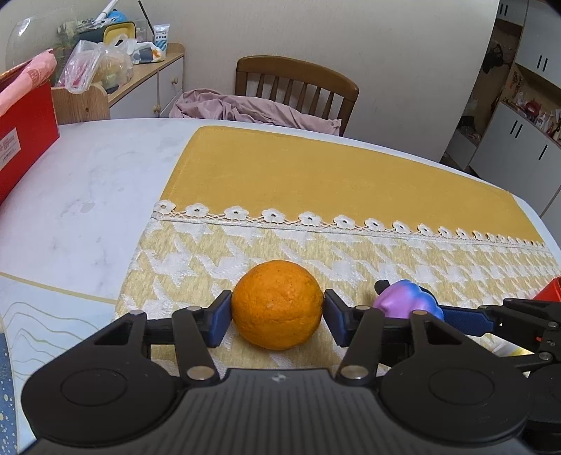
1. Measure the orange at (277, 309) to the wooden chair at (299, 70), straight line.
approximately 0.918 metres
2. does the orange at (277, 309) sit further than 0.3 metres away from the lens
no
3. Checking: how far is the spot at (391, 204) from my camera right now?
approximately 0.292 metres
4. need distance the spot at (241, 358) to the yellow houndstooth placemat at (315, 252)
approximately 0.110 metres
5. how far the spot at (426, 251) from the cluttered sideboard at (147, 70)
approximately 0.729 metres
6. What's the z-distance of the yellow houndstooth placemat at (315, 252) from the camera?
approximately 0.223 metres
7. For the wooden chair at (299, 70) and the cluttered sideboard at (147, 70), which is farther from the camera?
the wooden chair
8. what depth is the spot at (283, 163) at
approximately 0.309 metres
